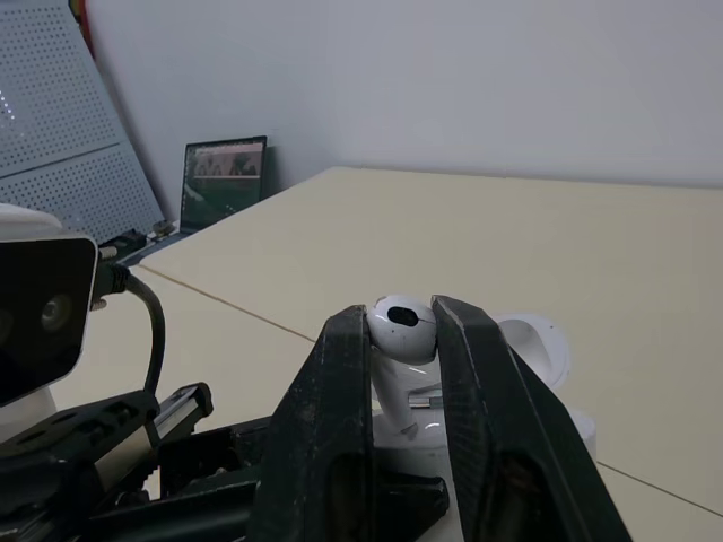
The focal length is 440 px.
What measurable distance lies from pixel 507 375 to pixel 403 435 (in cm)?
3.7

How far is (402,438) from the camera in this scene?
0.096m

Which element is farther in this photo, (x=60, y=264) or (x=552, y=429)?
(x=60, y=264)

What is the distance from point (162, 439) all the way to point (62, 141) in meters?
1.245

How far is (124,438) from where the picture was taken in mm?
114

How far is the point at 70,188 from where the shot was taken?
111.5cm

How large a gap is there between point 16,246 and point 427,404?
102 millimetres

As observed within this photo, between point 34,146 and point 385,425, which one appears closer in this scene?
point 385,425

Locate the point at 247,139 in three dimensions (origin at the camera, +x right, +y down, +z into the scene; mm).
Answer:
(-256, -283, 963)

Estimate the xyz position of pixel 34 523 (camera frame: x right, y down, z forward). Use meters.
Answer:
(-0.068, 0.053, 0.089)

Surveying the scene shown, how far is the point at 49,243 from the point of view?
11.0cm

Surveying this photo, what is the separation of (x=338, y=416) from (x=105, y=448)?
0.079 m

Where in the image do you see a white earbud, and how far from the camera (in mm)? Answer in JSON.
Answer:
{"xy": [403, 330], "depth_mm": 91}

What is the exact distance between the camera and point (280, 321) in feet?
1.385

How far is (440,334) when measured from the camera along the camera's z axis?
3.53 inches

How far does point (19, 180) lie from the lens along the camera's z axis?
103.9 centimetres

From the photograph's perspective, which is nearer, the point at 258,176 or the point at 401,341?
the point at 401,341

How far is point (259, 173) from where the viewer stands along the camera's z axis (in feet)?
3.118
